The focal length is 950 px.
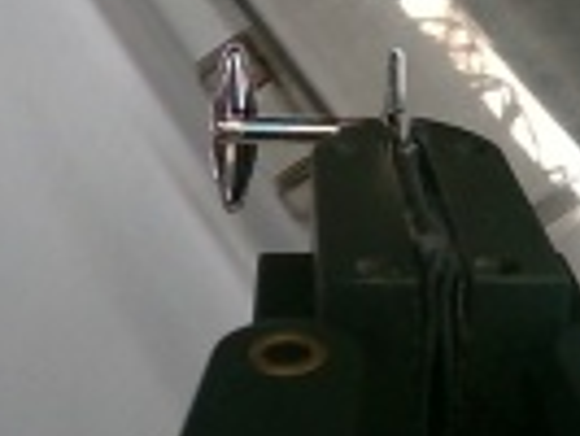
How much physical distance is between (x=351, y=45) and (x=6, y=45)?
77 mm

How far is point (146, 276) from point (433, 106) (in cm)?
7.0

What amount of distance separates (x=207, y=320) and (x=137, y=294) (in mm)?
15

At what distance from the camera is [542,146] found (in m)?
0.197

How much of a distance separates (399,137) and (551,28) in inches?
4.49

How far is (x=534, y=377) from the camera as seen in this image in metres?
0.076

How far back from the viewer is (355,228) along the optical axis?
8.5 cm

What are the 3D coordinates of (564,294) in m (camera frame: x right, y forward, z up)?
(0.022, 0.076, -0.006)

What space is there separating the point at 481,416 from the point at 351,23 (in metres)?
0.144

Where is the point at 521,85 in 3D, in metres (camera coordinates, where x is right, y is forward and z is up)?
(0.050, 0.202, 0.029)

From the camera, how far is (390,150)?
0.331 ft

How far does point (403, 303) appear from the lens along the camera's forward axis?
3.05 inches

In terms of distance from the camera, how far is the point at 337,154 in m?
0.099

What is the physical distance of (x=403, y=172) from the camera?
9.7 cm

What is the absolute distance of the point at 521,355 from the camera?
0.077 metres

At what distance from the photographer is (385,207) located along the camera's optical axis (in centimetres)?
8.8

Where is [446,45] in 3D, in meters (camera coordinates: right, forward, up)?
(0.035, 0.206, 0.038)
